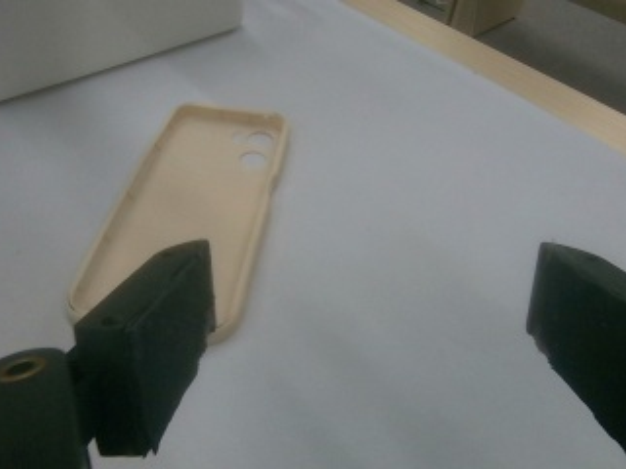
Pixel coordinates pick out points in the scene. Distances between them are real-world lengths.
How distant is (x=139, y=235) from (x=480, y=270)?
0.19 metres

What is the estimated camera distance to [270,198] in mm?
260

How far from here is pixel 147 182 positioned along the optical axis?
0.854 feet

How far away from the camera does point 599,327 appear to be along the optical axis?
7.4cm

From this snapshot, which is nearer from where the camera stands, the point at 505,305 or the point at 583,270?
the point at 583,270

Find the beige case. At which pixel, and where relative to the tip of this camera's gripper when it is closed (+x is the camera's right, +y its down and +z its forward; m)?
[184,196], offset (-0.090, -0.029, 0.143)

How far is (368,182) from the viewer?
0.892 feet

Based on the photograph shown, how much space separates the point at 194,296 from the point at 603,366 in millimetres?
78

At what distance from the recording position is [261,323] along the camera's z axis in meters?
0.21

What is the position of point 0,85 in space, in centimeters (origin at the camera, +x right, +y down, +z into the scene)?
(-20.6, -9.9, 29.0)

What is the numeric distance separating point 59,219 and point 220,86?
15.3 centimetres

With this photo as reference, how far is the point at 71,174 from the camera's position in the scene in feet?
0.86

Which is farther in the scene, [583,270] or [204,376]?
[204,376]

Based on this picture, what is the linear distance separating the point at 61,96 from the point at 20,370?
304mm

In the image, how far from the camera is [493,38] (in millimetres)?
1870

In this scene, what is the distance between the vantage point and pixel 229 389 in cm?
18.8

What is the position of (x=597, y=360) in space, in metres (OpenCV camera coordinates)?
(0.052, 0.023, 0.075)

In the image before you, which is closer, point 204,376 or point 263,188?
point 204,376
